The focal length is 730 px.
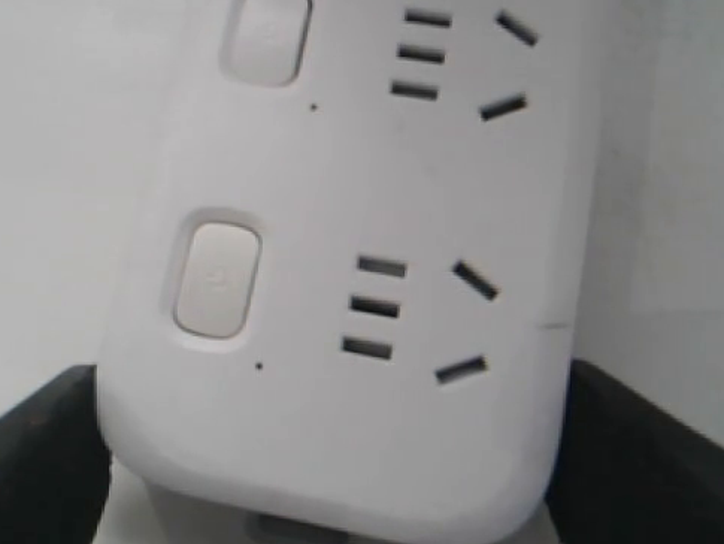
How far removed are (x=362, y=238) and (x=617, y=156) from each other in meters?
0.07

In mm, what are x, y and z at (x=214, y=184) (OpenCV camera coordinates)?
(-22, -13, 108)

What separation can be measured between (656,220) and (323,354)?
82 mm

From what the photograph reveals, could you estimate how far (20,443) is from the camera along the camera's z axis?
0.09 metres

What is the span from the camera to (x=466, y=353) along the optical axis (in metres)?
0.10

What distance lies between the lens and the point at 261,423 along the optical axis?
0.10 metres

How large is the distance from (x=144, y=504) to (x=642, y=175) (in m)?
0.12

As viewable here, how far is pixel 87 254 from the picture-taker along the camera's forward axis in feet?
0.49

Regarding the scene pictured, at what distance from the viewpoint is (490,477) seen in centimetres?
10.1

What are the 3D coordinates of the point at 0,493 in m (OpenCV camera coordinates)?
(-0.042, 0.026, 0.084)

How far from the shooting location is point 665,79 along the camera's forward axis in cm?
15.6

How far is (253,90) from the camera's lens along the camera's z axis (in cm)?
10.9

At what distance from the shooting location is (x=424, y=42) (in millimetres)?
112

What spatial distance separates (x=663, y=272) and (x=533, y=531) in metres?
0.06

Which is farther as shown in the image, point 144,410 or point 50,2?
point 50,2

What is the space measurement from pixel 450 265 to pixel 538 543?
0.06 m

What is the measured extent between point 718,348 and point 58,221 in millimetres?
133

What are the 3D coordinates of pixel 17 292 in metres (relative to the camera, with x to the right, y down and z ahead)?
(-0.070, 0.004, 0.147)

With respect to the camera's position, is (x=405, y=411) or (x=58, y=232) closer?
(x=405, y=411)

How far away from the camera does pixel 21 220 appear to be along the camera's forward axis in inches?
5.91

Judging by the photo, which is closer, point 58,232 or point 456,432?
point 456,432
